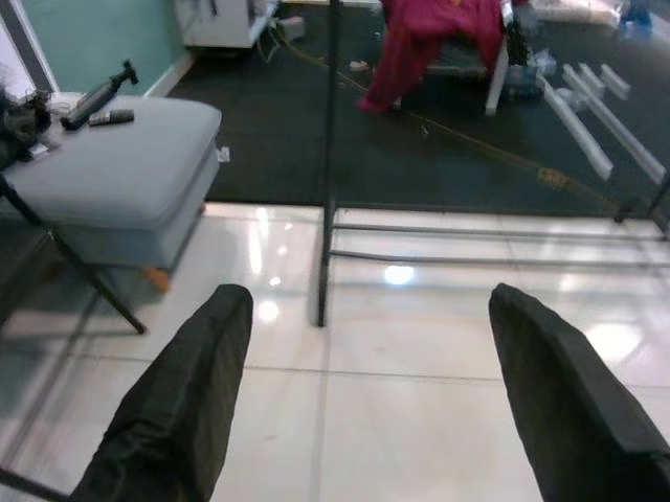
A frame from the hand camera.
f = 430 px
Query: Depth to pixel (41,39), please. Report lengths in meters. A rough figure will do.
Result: 1.16
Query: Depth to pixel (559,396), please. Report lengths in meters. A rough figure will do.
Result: 0.07
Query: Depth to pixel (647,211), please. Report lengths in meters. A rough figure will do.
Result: 1.28
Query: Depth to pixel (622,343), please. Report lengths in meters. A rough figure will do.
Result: 1.03
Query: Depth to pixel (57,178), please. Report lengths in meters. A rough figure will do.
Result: 0.87
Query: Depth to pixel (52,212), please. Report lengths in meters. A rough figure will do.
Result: 0.83
